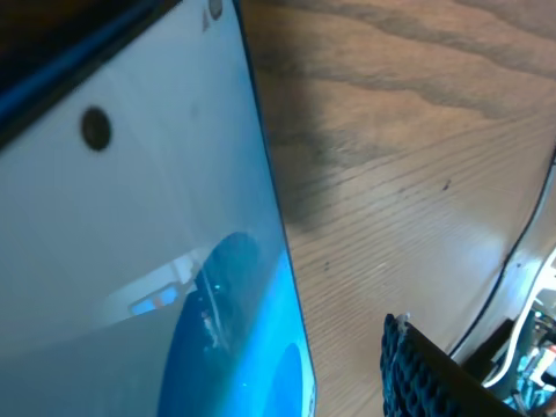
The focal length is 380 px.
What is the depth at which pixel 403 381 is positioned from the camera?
82mm

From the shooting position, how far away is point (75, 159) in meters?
0.05

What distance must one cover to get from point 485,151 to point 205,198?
0.15 metres

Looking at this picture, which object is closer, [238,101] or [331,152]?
[238,101]

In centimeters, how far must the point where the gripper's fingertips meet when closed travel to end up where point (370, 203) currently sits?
5.1

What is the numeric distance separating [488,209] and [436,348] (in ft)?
0.54

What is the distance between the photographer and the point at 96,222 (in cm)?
5.7

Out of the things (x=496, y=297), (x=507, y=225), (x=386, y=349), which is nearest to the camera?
(x=386, y=349)

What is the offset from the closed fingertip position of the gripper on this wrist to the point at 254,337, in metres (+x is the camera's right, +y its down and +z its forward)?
(-0.010, -0.001, 0.001)

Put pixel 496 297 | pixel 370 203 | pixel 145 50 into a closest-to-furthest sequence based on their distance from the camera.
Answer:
pixel 145 50 → pixel 370 203 → pixel 496 297

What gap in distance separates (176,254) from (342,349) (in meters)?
0.12

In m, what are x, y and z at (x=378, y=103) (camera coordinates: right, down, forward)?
(0.027, -0.028, 0.099)

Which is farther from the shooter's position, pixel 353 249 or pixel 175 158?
pixel 353 249

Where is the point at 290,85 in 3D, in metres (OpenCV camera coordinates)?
(0.003, -0.026, 0.078)

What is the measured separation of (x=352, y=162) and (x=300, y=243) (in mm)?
27

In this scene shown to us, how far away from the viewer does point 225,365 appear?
0.09 meters

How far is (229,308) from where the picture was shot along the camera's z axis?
0.09 metres

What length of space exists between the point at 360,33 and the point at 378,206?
0.06 m

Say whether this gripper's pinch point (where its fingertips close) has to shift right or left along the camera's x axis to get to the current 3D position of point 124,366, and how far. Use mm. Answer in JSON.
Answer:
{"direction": "left", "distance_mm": 31}

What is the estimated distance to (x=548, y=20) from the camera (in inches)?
5.60

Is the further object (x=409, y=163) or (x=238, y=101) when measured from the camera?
(x=409, y=163)

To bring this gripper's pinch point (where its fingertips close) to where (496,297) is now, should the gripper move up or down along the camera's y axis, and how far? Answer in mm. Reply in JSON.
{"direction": "down", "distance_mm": 57}

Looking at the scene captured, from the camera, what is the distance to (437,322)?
0.27m

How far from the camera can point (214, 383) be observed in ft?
0.29

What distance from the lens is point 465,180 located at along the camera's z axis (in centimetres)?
16.7

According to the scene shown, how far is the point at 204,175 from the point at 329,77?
0.122 ft

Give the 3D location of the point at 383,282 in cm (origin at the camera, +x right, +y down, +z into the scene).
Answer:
(4.6, 3.2, 16.3)
